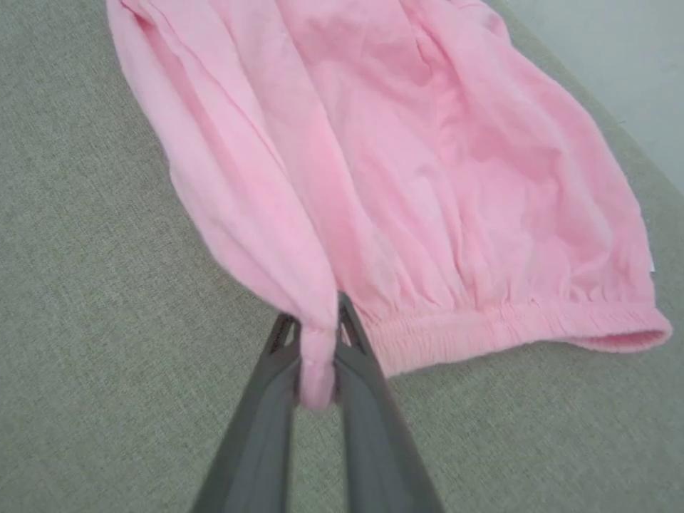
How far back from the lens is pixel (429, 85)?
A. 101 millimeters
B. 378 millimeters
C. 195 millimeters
C
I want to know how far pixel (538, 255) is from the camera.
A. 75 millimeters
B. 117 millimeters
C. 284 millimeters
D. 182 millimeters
D
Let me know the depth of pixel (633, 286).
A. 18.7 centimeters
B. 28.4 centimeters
A
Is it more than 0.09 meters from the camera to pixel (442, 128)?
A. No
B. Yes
B
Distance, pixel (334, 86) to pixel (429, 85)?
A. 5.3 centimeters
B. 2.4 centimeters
A
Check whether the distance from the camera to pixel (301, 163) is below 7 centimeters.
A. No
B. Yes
A
